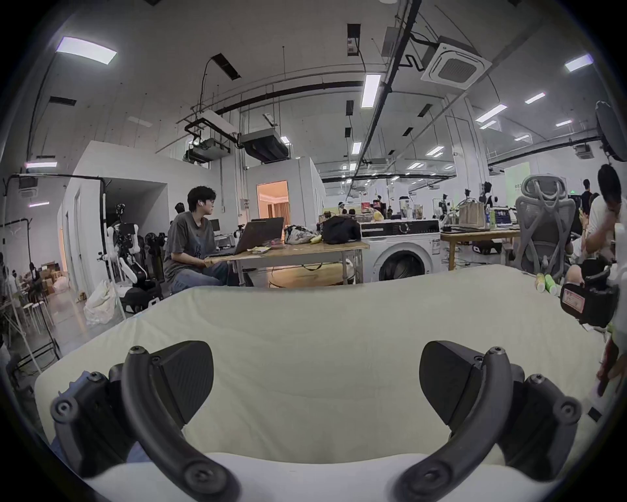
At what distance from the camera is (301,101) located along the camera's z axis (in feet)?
16.195

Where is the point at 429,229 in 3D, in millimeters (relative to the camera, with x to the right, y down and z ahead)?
(788, -153, 1111)

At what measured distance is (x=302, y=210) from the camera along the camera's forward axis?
609.4cm

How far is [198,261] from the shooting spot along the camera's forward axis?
51.17 inches

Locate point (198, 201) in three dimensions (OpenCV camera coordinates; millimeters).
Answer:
(-961, -416, 1329)

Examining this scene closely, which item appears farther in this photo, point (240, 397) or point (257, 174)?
point (257, 174)

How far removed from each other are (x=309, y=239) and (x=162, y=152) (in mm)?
6021

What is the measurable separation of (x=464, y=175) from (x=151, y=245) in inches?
362.88

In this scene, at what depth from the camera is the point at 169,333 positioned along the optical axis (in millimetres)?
458

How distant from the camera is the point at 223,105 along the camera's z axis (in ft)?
12.816

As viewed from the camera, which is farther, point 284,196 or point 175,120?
point 284,196

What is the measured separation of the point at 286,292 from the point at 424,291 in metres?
0.619

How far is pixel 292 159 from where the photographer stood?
19.009 ft

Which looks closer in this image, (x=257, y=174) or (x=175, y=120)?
(x=175, y=120)

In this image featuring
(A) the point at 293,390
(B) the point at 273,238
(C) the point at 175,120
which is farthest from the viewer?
(C) the point at 175,120

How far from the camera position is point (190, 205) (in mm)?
1327

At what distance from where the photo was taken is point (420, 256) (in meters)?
1.153

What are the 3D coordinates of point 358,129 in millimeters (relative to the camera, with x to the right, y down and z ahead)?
(1915, -5241, 6773)

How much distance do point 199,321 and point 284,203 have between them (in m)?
6.342

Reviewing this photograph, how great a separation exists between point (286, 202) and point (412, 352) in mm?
6554

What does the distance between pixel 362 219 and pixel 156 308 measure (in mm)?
1362

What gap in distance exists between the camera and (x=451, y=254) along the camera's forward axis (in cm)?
114.7

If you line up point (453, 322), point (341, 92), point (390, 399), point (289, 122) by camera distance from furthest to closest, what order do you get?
point (289, 122)
point (341, 92)
point (453, 322)
point (390, 399)
